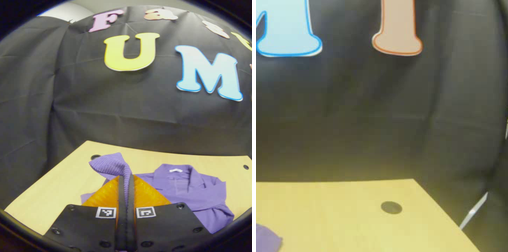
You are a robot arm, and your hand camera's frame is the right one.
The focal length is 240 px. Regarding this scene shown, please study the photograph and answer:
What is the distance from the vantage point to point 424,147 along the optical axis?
68.6 centimetres

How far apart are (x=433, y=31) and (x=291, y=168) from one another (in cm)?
57.4

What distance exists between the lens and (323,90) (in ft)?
1.76

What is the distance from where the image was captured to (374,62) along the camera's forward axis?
568mm

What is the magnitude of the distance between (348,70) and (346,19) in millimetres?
144

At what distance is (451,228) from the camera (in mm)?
479

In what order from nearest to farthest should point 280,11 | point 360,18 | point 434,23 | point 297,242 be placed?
point 297,242 < point 280,11 < point 360,18 < point 434,23

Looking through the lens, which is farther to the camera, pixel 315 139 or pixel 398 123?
pixel 398 123

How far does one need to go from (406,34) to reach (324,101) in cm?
29.1

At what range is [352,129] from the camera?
596 millimetres

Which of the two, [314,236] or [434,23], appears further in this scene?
[434,23]

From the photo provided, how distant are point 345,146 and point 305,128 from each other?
11.5 centimetres

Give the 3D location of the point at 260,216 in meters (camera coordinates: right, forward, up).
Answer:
(-0.232, 0.396, -0.206)

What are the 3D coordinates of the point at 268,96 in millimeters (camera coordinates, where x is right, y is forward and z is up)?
(-254, 496, 83)

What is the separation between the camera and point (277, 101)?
1.665 ft

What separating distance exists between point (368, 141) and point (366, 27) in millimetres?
323

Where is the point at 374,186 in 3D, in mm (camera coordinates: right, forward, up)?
(-13, 614, -177)

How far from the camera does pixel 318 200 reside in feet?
1.63

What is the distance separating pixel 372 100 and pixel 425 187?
0.34 meters

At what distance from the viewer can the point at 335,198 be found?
0.52 meters

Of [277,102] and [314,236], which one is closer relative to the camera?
[314,236]

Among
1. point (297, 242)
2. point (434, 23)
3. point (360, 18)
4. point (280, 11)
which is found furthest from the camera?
point (434, 23)

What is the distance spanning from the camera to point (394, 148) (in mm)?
657
